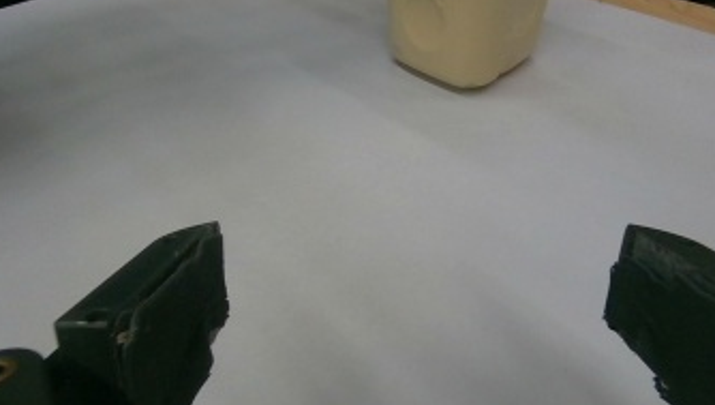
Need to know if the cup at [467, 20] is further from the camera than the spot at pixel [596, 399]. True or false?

True

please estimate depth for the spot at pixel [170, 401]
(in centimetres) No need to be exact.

Close to 7cm.

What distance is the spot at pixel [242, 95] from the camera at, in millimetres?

316mm from the camera.

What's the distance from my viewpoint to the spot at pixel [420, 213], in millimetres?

Roughly 230mm.

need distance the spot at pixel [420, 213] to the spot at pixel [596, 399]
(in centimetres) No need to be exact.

Looks like 11cm.

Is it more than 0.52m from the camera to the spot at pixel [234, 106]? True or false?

False

